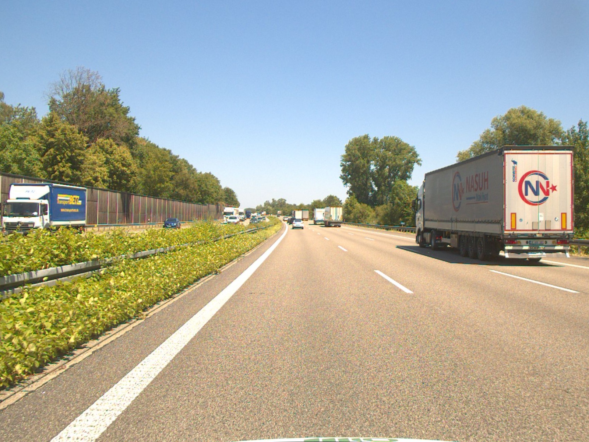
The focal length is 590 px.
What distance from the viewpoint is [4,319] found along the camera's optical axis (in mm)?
6761

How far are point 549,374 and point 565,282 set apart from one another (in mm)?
9908

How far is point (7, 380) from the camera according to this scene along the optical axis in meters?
5.51

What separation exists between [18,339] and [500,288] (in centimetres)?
1071

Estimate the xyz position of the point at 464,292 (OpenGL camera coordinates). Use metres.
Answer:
(3.71, -1.49, -12.88)

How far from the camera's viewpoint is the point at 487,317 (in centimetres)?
943

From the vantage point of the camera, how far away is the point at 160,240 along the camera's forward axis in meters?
16.7

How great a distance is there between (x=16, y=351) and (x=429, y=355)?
433 cm

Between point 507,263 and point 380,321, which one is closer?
point 380,321

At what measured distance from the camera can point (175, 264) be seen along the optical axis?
1393cm

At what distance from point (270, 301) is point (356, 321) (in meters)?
2.68

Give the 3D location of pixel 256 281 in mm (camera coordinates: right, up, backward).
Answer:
(-953, -1468, -15047)

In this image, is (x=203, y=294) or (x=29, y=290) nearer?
(x=29, y=290)

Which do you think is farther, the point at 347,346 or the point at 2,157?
the point at 2,157

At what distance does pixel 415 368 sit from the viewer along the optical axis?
6.17m

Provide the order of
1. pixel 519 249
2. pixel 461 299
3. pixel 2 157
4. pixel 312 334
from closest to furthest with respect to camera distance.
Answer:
pixel 312 334
pixel 461 299
pixel 519 249
pixel 2 157

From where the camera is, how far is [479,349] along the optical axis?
7.07 meters

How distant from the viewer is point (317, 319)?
30.4 feet

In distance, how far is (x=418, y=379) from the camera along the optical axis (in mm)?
5737

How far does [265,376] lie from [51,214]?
1441 inches

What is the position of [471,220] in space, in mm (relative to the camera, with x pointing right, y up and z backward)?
(7445, 39, -24707)

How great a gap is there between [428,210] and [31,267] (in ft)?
89.6

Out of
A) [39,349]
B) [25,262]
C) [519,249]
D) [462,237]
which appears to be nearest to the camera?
[39,349]
